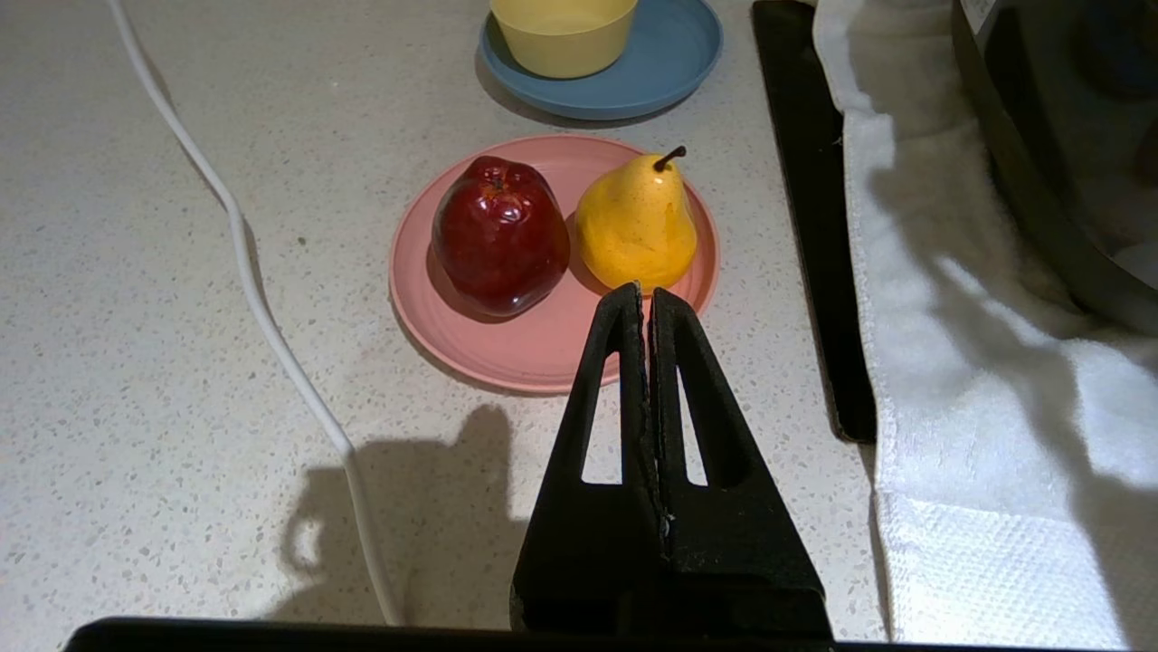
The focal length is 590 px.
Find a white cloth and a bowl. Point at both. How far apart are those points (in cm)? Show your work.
White cloth: pixel (1015, 383), depth ≈ 30.3 cm
Bowl: pixel (568, 42), depth ≈ 43.4 cm
Offset in the image plane ≈ 34.0 cm
Depth offset = 43.4 − 30.3 = 13.1 cm
Straight-line distance = √(offset in the image plane² + depth offset²) = √(34.0² + 13.1²) = 36.4 cm
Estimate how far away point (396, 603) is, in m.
0.26
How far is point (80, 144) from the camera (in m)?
0.44
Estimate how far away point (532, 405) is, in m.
0.32
